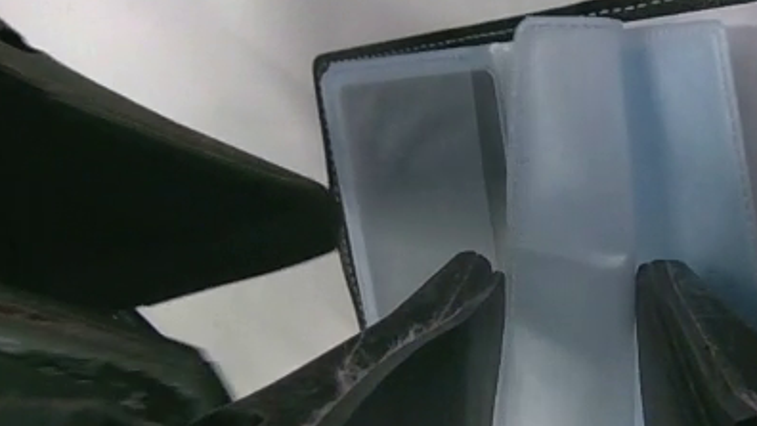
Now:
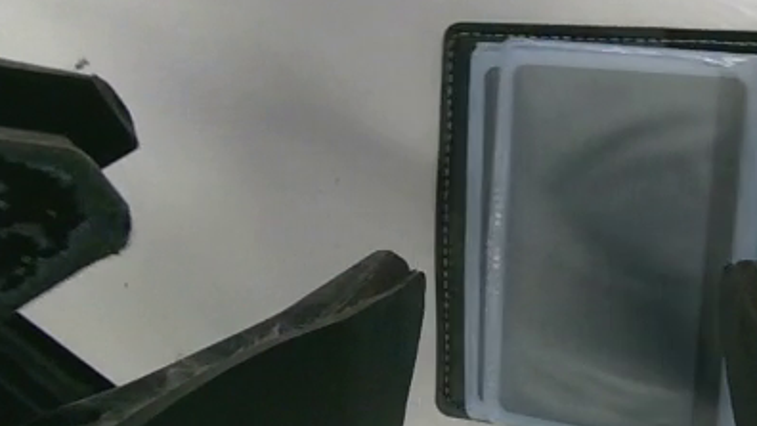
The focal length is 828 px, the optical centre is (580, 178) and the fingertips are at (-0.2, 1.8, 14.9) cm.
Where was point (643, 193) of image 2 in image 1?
[440, 192]
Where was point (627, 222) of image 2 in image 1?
[435, 220]
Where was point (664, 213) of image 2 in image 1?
[458, 207]
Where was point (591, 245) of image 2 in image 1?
[415, 245]
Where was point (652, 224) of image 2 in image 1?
[451, 218]
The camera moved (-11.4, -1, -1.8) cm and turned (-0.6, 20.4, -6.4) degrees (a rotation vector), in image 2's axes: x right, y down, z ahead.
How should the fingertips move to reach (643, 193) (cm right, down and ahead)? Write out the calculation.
Match in image 1: (440, 192)
Lens distortion: small
Without the rotation = (440, 192) rotated by (0.6, -20.4, 6.4) degrees = (102, 149)
Shift in x = 102 - 643 = -541 px
Pixels from centre = 102 - 580 = -478 px
Depth = (focal length × move right - pixels from centre × move ahead) / shift = (828 × (-11.4) - (-478) × (-1.8)) / (-541) = (-9439.2 - 860.4) / (-541) = -10299.6 / (-541) = 19.0 cm
Right of the camera = (x - centre x) × depth / focal length = (643 - 580) × 19.0 / 828 = 1.4 cm
Down from the camera = (y - centre y) × depth / focal length = (193 - 178) × 19.0 / 828 = 0.3 cm
Offset = (right, down, depth) - fingertips = (1.4, 0.3, 19.0) - (-0.2, 1.8, 14.9) = (1.6, -1.5, 4.1) cm
Between the fingers? no
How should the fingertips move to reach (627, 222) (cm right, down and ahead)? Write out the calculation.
Match in image 1: (435, 220)
Lens distortion: small
Without the rotation = (435, 220) rotated by (0.6, -20.4, 6.4) degrees = (92, 180)
Shift in x = 92 - 627 = -535 px
Pixels from centre = 92 - 580 = -488 px
Depth = (focal length × move right - pixels from centre × move ahead) / shift = (828 × (-11.4) - (-488) × (-1.8)) / (-535) = (-9439.2 - 878.4) / (-535) = -10317.6 / (-535) = 19.3 cm
Right of the camera = (x - centre x) × depth / focal length = (627 - 580) × 19.3 / 828 = 1.1 cm
Down from the camera = (y - centre y) × depth / focal length = (222 - 178) × 19.3 / 828 = 1.0 cm
Offset = (right, down, depth) - fingertips = (1.1, 1.0, 19.3) - (-0.2, 1.8, 14.9) = (1.3, -0.8, 4.4) cm
Between the fingers? no
